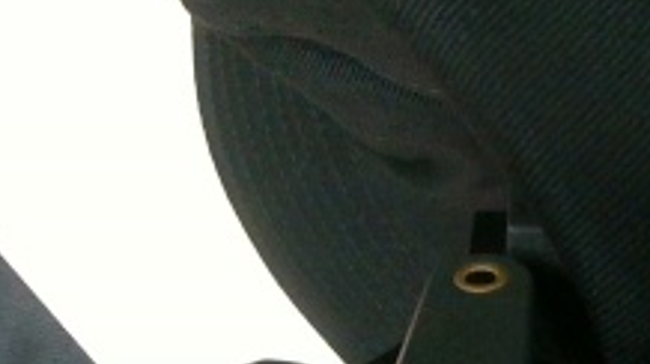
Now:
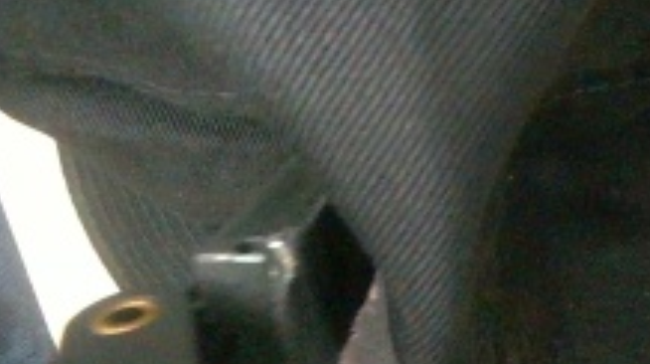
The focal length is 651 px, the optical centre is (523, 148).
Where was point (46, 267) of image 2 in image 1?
out of view
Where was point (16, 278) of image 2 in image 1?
out of view
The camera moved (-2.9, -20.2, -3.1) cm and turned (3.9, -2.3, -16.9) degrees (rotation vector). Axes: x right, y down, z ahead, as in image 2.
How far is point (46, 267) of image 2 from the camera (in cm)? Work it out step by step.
Match in image 1: out of view, so can't triangulate
Depth by eye ≈ 34.2 cm
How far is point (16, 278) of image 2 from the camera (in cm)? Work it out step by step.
Match in image 1: out of view, so can't triangulate
Depth by eye ≈ 36.6 cm
